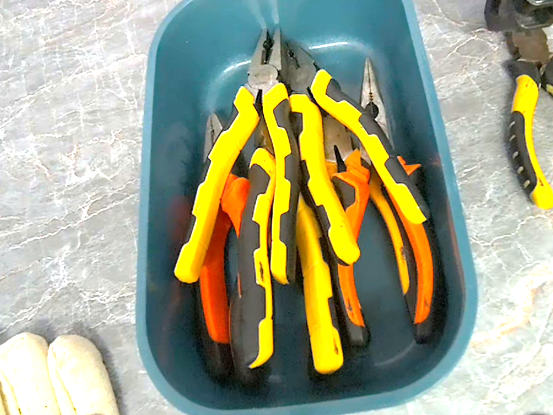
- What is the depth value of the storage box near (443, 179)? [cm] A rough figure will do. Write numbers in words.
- Twenty-two centimetres.
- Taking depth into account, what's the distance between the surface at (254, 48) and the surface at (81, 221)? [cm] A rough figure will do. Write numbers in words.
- Seventeen centimetres.
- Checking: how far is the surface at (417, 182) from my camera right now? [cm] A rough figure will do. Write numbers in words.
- Twenty-five centimetres.
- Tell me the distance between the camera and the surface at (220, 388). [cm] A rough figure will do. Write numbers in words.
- Twenty-five centimetres.
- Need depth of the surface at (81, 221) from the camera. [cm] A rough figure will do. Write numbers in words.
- Thirty-four centimetres.
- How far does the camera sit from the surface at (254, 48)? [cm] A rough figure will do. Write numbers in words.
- Thirty-three centimetres.
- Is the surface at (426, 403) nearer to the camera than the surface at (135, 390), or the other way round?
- The surface at (426, 403).
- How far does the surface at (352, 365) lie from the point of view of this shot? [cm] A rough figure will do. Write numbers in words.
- Twenty-six centimetres.
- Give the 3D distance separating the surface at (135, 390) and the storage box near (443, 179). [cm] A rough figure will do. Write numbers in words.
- Twenty-two centimetres.
